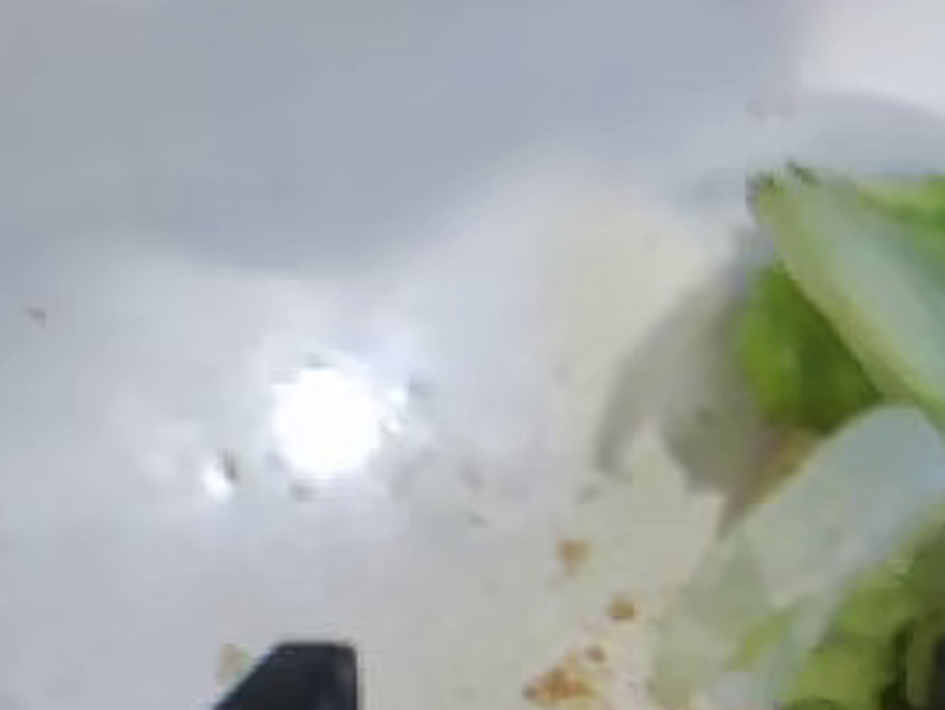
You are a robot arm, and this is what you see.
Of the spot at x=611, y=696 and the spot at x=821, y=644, the spot at x=611, y=696 is lower.
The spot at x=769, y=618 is 3.1 cm above the countertop.
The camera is 18.6 cm above the countertop.
